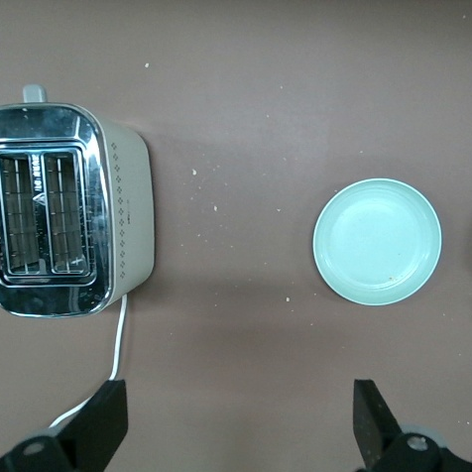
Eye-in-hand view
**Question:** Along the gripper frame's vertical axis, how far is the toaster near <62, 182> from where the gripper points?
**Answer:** The gripper should go 10.8 centimetres up.

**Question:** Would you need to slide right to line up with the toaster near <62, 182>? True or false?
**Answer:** false

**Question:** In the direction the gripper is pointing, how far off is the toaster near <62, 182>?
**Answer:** Looks like 30.7 centimetres.

